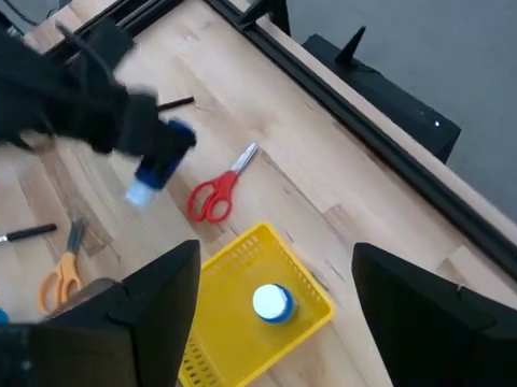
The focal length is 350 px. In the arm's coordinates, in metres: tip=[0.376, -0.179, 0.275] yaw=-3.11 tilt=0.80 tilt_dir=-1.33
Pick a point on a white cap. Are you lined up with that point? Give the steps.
White cap: at (139, 194)
Spot straight below the gripper: (312, 321)
Gap right in the image ≈ -0.161 m
Gap up in the image ≈ 0.119 m
Image right, in the arm's axes = (cos(yaw), sin(yaw)) = (cos(-3.11), sin(-3.11)) = (-1.000, -0.032)
Image up, in the arm's axes = (-sin(yaw), cos(yaw)) = (0.032, -1.000)
Move = gap right × image right + gap up × image up = -0.161 × (-1.000, -0.032) + 0.119 × (0.032, -1.000) = (0.165, -0.114) m
Goal = tip + move = (0.376, -0.179) + (0.165, -0.114) = (0.541, -0.293) m
Length of the move = √(0.165² + (-0.114)²) = 0.201 m
Lined up (within 0.02 m)? 0.201 ≥ 0.02, so no
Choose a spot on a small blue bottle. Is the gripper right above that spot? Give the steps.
Small blue bottle: at (155, 173)
Spot straight below the gripper: (312, 321)
Gap right in the image ≈ -0.143 m
Gap up in the image ≈ 0.138 m
Image right, in the arm's axes = (cos(yaw), sin(yaw)) = (cos(-3.11), sin(-3.11)) = (-1.000, -0.032)
Image up, in the arm's axes = (-sin(yaw), cos(yaw)) = (0.032, -1.000)
Move = gap right × image right + gap up × image up = -0.143 × (-1.000, -0.032) + 0.138 × (0.032, -1.000) = (0.147, -0.133) m
Goal = tip + move = (0.376, -0.179) + (0.147, -0.133) = (0.523, -0.312) m
Length of the move = √(0.147² + (-0.133)²) = 0.198 m
Lined up (within 0.02 m)? 0.198 ≥ 0.02, so no
